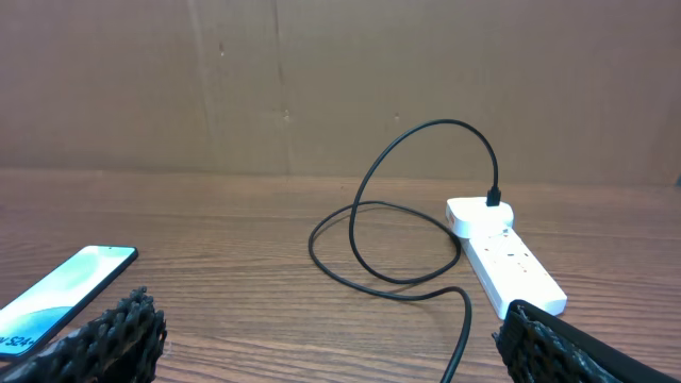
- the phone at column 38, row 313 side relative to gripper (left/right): left
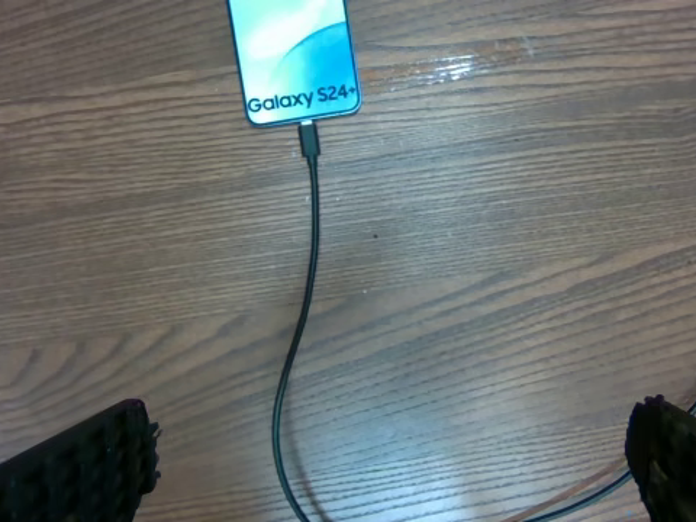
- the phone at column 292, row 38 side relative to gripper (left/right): left
